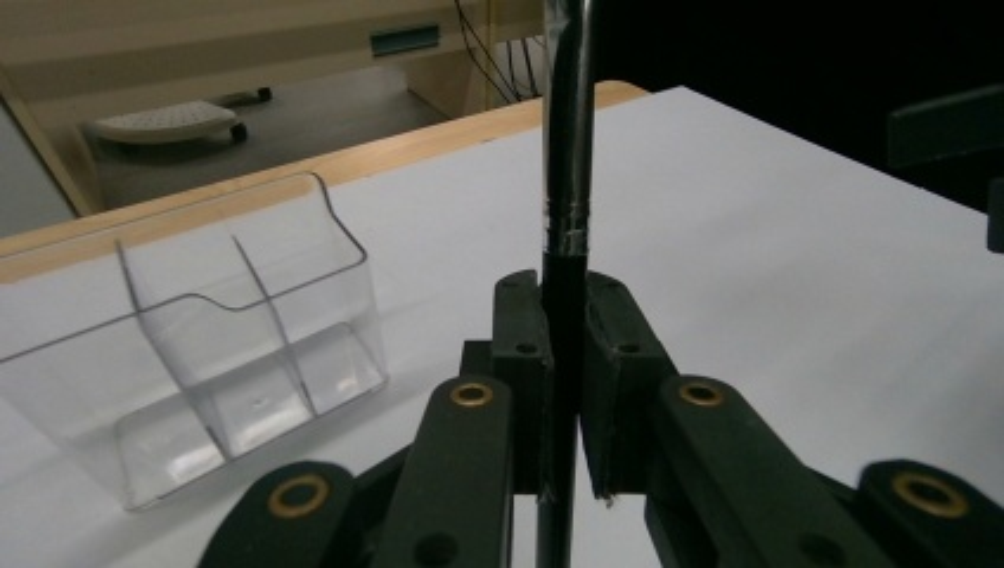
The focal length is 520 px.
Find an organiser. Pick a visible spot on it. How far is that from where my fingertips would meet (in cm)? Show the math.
Where the fingertips would meet: at (546, 317), depth ≈ 11.4 cm
Organiser: at (190, 334), depth ≈ 18.8 cm
Ahead = object depth - fingertip depth = 18.8 - 11.4 = 7.4 cm
Right of the fingertips ≈ -12.5 cm
Down from the fingertips ≈ 1.1 cm
Total distance = √(ahead² + right² + down²) = √(7.4² + (-12.5)² + 1.1²) = 14.6 cm
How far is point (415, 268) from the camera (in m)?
0.35
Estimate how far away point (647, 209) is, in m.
0.41
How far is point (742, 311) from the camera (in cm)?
32.6
